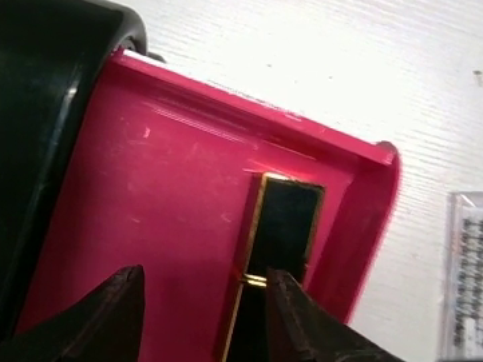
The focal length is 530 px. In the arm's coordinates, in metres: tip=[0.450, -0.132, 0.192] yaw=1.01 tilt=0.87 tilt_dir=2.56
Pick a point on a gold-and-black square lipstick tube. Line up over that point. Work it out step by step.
Gold-and-black square lipstick tube: at (277, 237)
Spot straight below the gripper: (204, 263)
Gap right in the image ≈ 0.025 m
Gap up in the image ≈ 0.011 m
Image right, in the arm's axes = (cos(yaw), sin(yaw)) = (cos(1.01), sin(1.01)) = (0.532, 0.847)
Image up, in the arm's axes = (-sin(yaw), cos(yaw)) = (-0.847, 0.532)
Move = gap right × image right + gap up × image up = 0.025 × (0.532, 0.847) + 0.011 × (-0.847, 0.532) = (0.004, 0.027) m
Target = tip + move = (0.450, -0.132) + (0.004, 0.027) = (0.454, -0.105) m
Distance to move = √(0.004² + 0.027²) = 0.027 m
Already lined up (within 0.02 m)? 0.027 ≥ 0.02, so no
